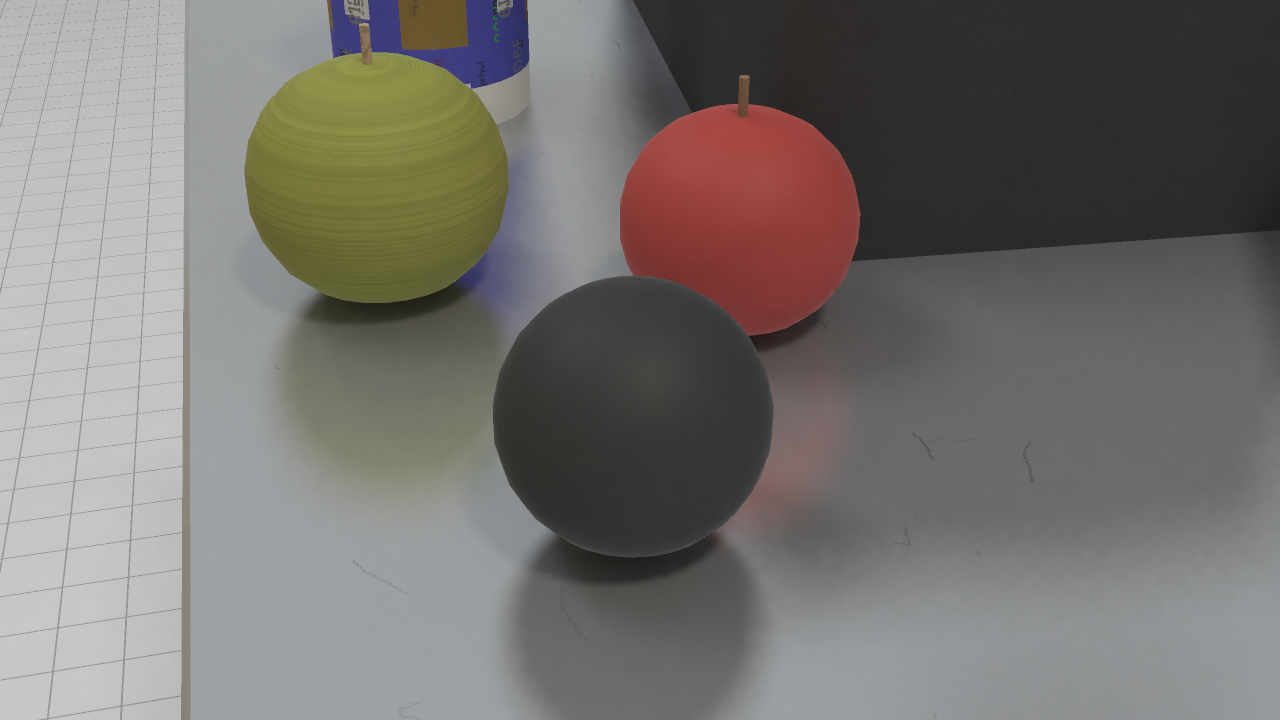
Operator: Please report the distance between the lens and the surface at x=634, y=172.
Robot: Roughly 37.3 cm.
Operator: Please report the distance between the lens and the ball @ x=633, y=416.
Robot: Roughly 27.3 cm.
Operator: Please report the distance between the lens and the surface at x=19, y=377.
Robot: Roughly 166.0 cm.
